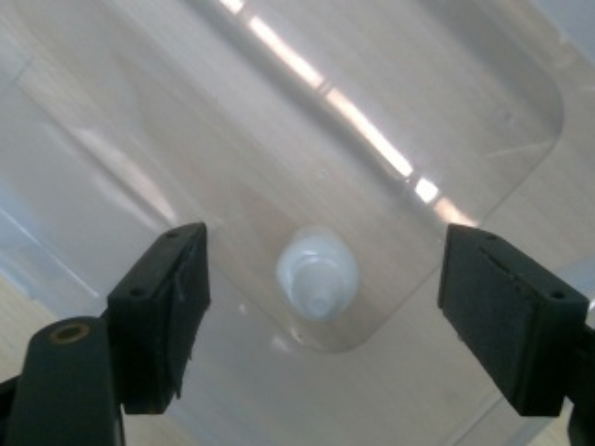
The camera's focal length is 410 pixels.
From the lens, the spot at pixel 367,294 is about 7.9 inches away.
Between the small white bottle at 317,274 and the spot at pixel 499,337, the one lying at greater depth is the small white bottle at 317,274.
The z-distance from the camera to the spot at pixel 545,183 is 7.7 inches.
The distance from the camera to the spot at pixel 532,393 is 2.9 inches.
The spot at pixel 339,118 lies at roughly 7.6 inches from the camera.
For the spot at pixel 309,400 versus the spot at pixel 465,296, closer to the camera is the spot at pixel 465,296.
